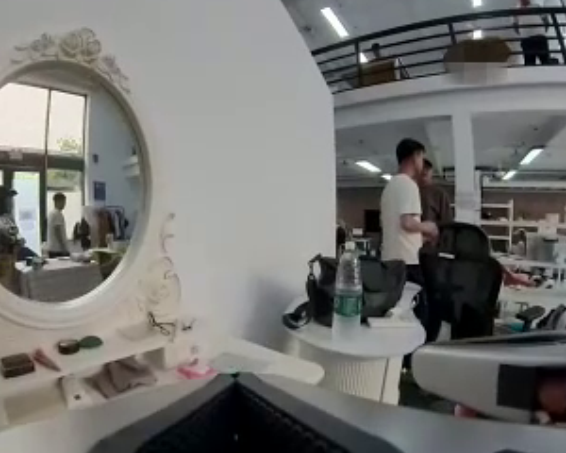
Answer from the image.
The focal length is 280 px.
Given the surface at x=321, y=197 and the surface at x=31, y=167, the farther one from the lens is the surface at x=321, y=197.
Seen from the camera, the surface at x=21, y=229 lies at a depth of 447 millimeters.
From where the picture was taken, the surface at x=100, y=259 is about 611 millimeters away.
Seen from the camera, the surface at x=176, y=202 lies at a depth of 779 millimeters.
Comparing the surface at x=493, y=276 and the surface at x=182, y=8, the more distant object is the surface at x=493, y=276.
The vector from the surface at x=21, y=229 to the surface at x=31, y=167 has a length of 138 millimeters.
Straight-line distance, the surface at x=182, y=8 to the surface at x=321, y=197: 1264 millimeters.
